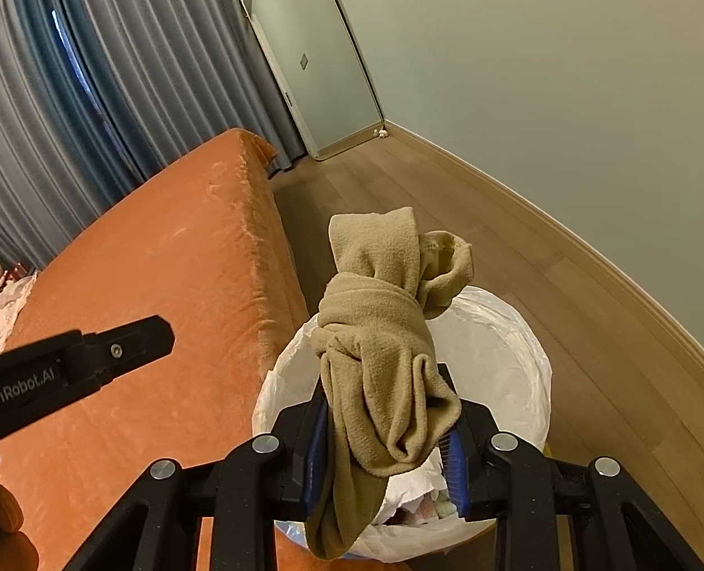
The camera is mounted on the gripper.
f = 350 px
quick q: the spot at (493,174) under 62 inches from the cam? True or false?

true

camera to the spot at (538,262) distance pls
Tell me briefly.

Its depth is about 37.7 inches.

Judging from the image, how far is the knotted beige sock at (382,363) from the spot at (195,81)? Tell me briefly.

Approximately 80.6 inches.

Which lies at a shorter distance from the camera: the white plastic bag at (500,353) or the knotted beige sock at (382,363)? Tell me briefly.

That would be the knotted beige sock.

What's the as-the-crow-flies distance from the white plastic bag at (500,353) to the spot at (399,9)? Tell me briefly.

Roughly 55.4 inches.

